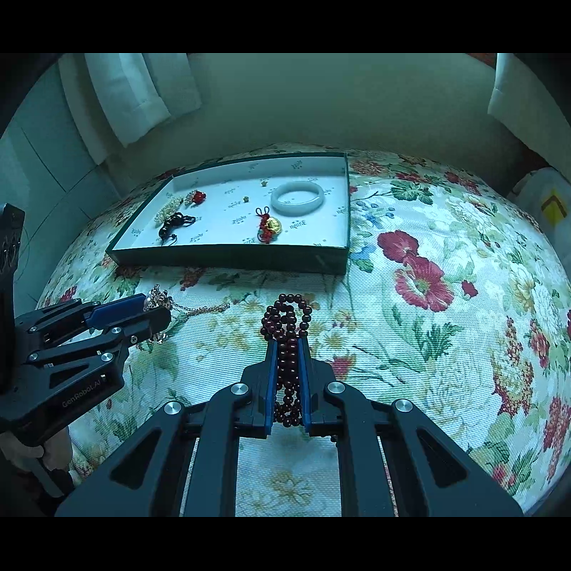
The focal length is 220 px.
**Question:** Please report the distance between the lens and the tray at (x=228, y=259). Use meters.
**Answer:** ~0.205 meters.

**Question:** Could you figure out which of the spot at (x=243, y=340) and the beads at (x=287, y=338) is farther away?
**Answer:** The spot at (x=243, y=340).

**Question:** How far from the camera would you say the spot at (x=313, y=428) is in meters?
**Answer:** ~0.061 meters.

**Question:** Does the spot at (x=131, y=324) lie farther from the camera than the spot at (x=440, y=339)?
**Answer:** No.

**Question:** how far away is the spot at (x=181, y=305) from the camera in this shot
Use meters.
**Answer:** ~0.202 meters.

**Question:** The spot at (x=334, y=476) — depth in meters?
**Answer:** ~0.104 meters.

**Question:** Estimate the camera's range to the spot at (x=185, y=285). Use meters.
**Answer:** ~0.217 meters.

